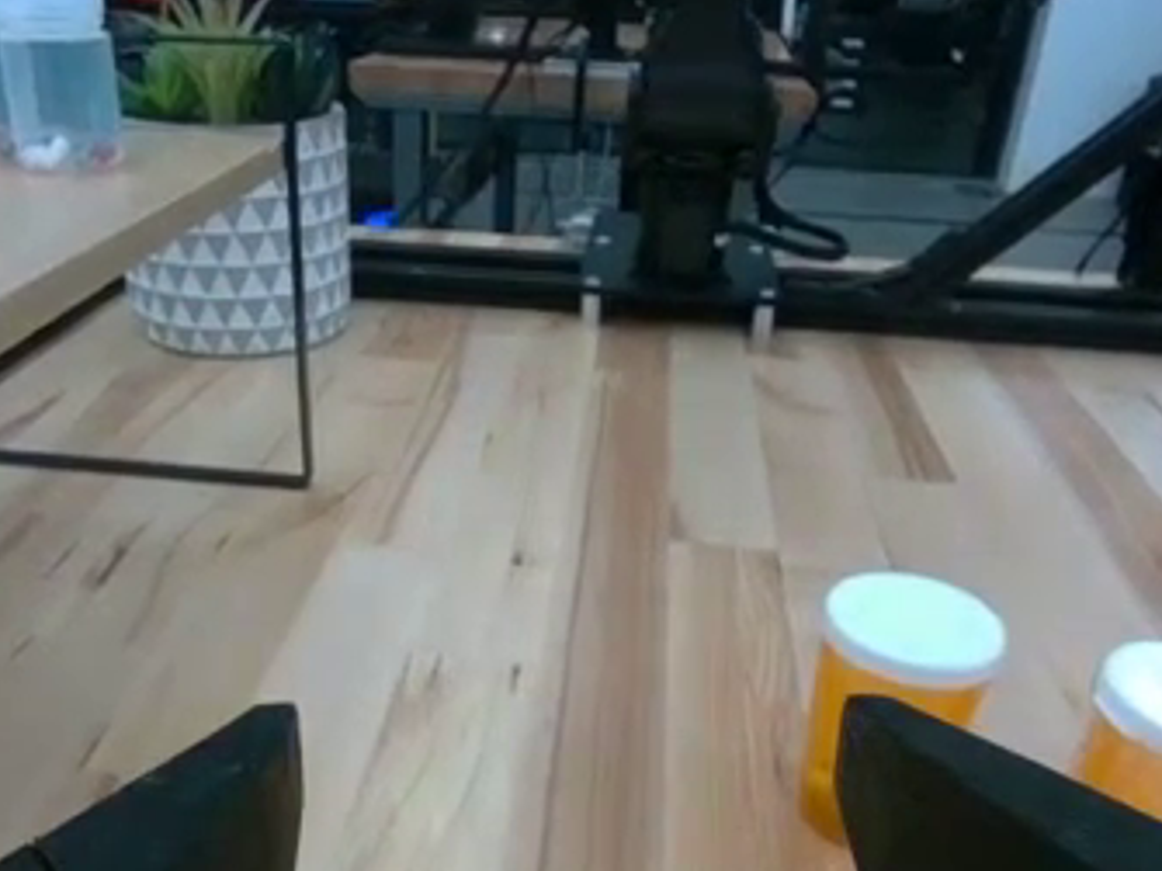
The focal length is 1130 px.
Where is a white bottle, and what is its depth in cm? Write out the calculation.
Pixel: (57, 46)
Opposite edges: (1, 63), (112, 59)
Size in the image = sqrt((112 - 1)^2 + (63 - 59)^2) = 111 px
Physical size: about 3.3 cm
Distance from the camera = focal length * physical size / size in the image = 1130 * 3.3 / 111 = 33.6 cm
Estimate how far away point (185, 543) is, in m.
0.449
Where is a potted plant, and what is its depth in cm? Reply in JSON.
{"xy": [213, 286], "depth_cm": 61.5}
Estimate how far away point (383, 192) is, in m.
2.274
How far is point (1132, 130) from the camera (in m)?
0.656
